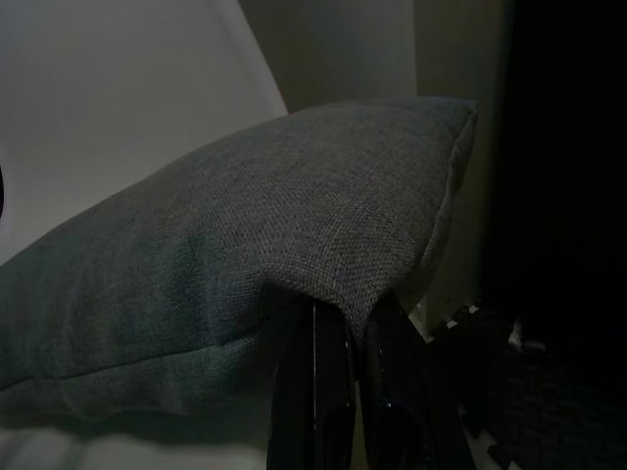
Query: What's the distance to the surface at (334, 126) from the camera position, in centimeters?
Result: 15.8
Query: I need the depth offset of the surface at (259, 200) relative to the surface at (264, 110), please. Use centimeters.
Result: -27.9
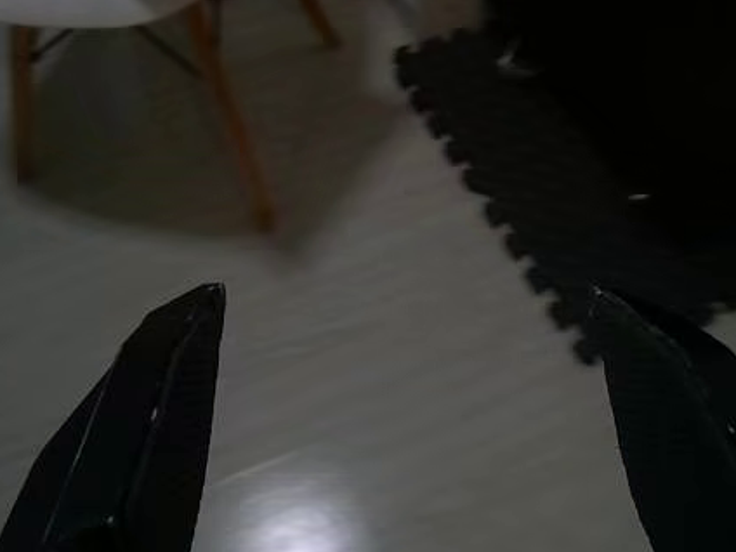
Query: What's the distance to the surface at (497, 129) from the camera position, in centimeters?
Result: 101.5
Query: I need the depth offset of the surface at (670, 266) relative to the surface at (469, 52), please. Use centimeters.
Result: -15.4
